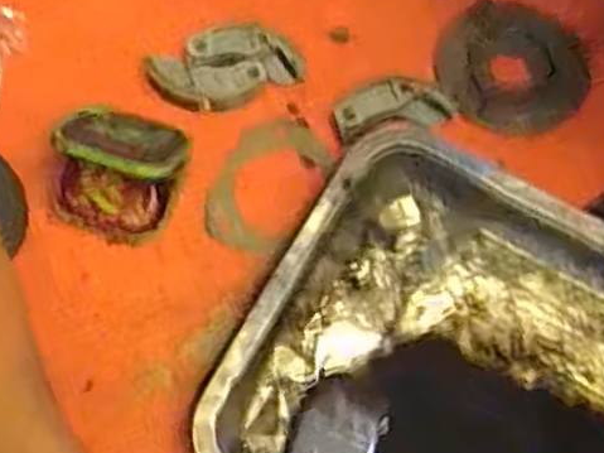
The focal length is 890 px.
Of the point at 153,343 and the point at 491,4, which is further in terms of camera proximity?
the point at 491,4

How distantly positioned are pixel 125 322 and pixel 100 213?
0.077 metres

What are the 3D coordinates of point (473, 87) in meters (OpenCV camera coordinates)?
(0.127, -0.103, 0.667)

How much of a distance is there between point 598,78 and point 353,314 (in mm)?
249

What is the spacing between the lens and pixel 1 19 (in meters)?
0.622

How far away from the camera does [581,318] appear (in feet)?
1.900

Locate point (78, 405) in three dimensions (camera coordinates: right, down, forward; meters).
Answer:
(-0.140, 0.112, 0.550)

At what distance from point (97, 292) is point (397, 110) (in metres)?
0.238

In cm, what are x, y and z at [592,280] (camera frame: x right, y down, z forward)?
(18.5, 3.5, 58.3)

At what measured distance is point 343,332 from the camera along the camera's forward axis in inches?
22.35

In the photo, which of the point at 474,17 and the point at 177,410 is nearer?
the point at 177,410

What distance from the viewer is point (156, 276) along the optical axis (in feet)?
1.919

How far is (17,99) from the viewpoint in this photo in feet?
2.175

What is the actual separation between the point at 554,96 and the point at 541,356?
19.2 centimetres

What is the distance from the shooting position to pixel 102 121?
57.6 centimetres

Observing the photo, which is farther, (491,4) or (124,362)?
(491,4)

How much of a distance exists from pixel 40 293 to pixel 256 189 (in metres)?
0.160

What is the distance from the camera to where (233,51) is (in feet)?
2.041

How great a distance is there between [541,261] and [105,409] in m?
0.295

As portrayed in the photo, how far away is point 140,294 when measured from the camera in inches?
22.82

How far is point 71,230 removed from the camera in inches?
23.04
